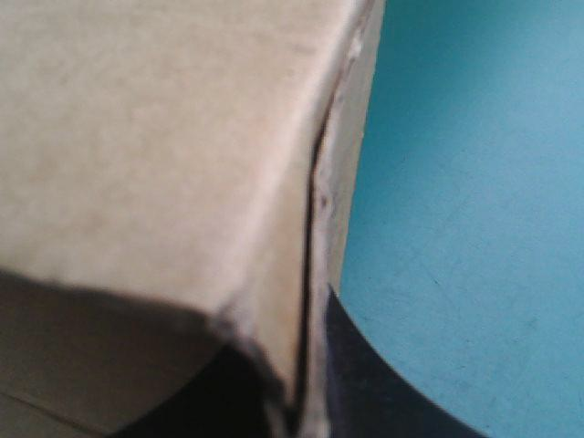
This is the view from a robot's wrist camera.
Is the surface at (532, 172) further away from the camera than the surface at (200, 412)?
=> Yes.
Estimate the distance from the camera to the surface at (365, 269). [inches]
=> About 9.9 inches.
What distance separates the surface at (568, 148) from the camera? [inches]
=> 11.7 inches from the camera.
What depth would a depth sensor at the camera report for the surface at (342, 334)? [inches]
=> Close to 3.6 inches.
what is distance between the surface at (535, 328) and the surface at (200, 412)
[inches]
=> Best guess: 8.5 inches.
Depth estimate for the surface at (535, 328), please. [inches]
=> Roughly 9.0 inches from the viewpoint.
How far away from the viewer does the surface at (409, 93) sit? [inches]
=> Estimated at 13.0 inches.
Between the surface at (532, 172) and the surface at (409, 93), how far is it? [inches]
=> Roughly 3.9 inches in a straight line.
